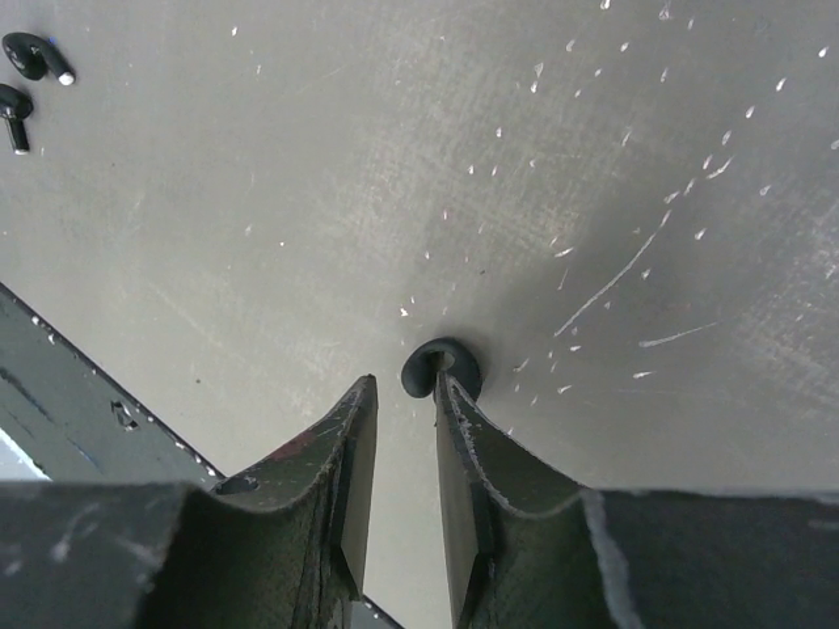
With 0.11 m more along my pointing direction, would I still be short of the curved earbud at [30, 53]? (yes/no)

Yes.

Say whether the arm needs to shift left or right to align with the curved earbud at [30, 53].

Left.

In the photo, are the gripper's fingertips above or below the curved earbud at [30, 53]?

Below.

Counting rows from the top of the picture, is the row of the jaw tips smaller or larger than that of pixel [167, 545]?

Smaller.

